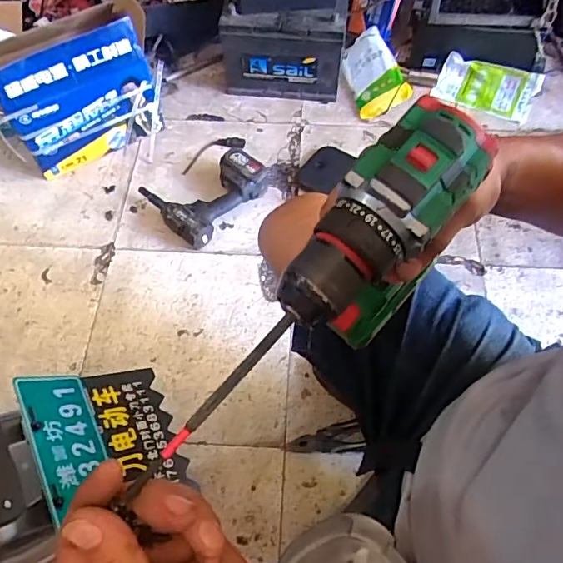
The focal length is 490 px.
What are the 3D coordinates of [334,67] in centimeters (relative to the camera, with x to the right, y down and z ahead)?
(13.2, -53.4, 122.8)

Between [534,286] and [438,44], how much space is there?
0.693 metres

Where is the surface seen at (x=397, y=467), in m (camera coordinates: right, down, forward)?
(0.119, 0.191, 0.506)

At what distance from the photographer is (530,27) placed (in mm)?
1247

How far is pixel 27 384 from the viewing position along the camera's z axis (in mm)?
547

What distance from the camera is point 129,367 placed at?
96.2 cm

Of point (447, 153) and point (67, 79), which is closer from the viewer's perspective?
point (447, 153)

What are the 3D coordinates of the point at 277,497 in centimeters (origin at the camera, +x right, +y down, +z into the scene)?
(-0.6, 37.1, 84.8)

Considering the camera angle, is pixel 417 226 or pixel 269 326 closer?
pixel 417 226

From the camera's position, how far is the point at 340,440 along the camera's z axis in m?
0.876

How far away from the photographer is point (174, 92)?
1318 millimetres

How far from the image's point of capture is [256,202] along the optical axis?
3.741 ft

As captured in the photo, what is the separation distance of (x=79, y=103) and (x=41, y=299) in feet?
1.428

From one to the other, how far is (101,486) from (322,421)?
0.703 m

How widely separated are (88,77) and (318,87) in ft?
1.853

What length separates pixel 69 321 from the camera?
3.316 feet

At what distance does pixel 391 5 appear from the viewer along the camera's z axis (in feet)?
4.254

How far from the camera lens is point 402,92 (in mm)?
1233

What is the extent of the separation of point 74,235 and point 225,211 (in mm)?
345

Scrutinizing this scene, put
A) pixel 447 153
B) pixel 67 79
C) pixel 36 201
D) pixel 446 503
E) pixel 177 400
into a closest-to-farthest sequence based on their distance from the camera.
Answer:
pixel 447 153
pixel 446 503
pixel 177 400
pixel 67 79
pixel 36 201

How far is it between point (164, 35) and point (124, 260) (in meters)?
0.618

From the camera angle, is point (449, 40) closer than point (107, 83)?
No

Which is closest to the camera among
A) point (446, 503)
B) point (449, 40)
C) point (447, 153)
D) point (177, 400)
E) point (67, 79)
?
point (447, 153)
